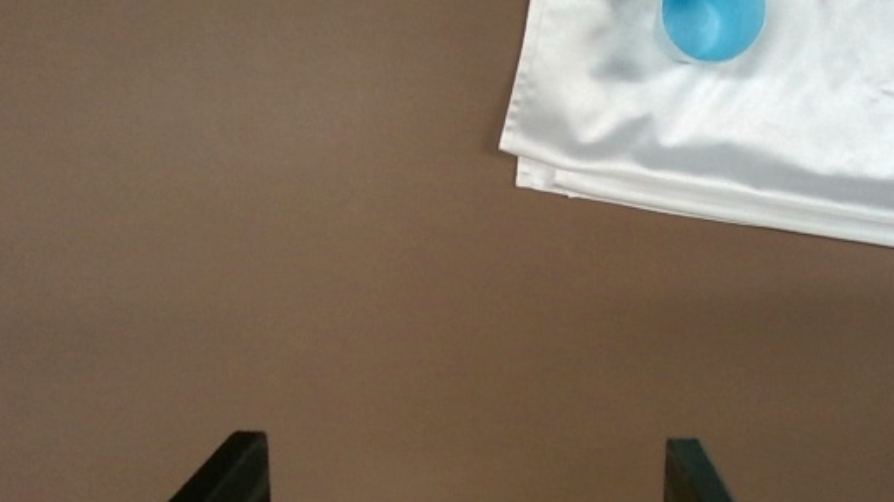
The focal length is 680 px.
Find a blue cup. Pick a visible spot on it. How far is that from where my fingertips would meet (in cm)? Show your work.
Where the fingertips would meet: pixel (468, 468), depth ~ 16.4 cm
Blue cup: pixel (711, 6), depth ~ 51.8 cm
Ahead = object depth - fingertip depth = 51.8 - 16.4 = 35.4 cm
Right of the fingertips ~ 16.5 cm
Down from the fingertips ~ -22.1 cm
Distance = sqrt(ahead**2 + right**2 + down**2) = sqrt(35.4**2 + 16.5**2 + (-22.1)**2) = 44.9 cm
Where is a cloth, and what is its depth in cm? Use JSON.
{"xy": [891, 114], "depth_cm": 56.4}
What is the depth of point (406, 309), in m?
0.591
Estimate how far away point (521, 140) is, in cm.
56.0
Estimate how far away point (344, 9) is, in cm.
56.9
